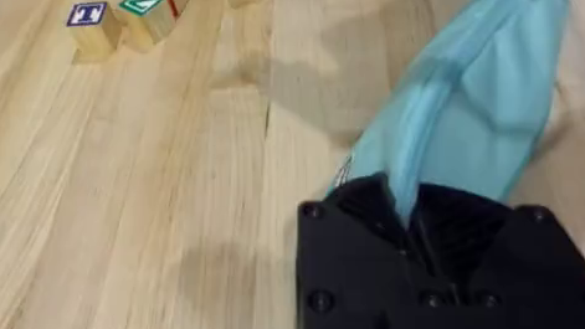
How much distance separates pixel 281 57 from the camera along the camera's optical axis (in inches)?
14.24

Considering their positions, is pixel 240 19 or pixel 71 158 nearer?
pixel 71 158

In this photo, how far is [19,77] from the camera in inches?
14.96

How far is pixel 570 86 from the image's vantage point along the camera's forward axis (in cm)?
32.1

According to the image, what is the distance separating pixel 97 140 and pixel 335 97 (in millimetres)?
180

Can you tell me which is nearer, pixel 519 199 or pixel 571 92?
pixel 519 199

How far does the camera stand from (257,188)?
301 millimetres

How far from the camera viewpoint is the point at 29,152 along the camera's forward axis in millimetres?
337

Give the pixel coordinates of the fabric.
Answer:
(482, 92)

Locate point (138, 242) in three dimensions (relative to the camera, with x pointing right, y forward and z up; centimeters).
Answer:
(-9.7, 28.9, -4.9)

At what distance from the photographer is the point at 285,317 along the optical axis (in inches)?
10.12

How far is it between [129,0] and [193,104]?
4.27 inches

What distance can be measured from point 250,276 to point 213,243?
1.27 inches

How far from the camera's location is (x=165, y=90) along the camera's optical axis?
35.5 centimetres

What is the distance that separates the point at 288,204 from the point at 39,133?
0.670 ft

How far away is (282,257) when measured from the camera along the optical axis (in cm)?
27.5

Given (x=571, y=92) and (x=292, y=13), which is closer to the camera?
(x=571, y=92)

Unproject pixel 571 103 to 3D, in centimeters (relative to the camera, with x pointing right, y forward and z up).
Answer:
(19.4, 31.4, 4.2)
